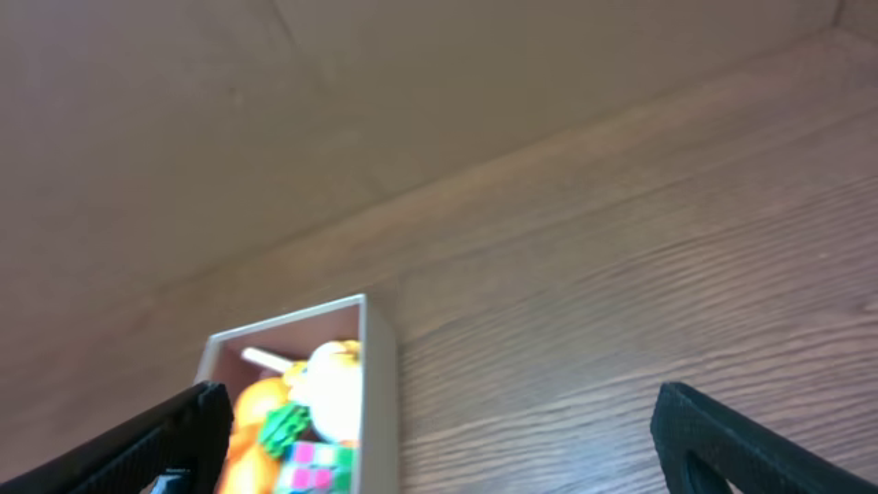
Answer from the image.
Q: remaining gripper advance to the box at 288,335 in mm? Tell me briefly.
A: Roughly 341 mm.
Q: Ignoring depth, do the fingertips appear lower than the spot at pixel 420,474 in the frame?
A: No.
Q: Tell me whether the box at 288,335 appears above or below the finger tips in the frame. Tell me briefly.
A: The box at 288,335 appears above the finger tips in the frame.
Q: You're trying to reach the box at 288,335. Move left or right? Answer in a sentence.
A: The answer is left.
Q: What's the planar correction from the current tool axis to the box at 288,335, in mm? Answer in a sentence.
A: The gripper should go 167 mm to the left and 229 mm down.
